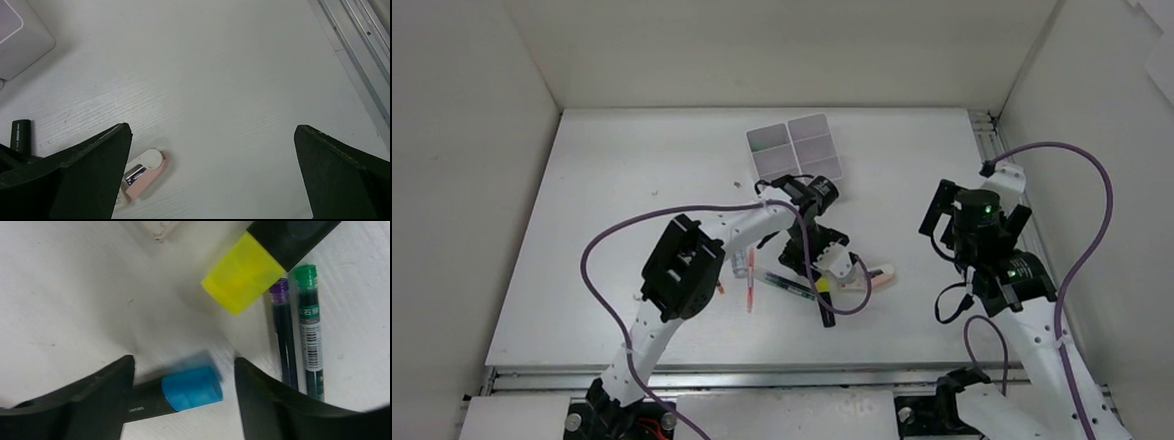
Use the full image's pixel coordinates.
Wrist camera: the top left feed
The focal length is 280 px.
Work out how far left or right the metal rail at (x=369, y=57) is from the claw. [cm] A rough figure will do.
Right by 23 cm
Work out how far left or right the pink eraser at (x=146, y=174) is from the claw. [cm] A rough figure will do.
Left by 8 cm
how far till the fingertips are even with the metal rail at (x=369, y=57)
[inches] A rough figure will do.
9 in
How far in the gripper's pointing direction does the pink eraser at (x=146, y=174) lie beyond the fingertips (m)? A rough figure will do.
0.07 m
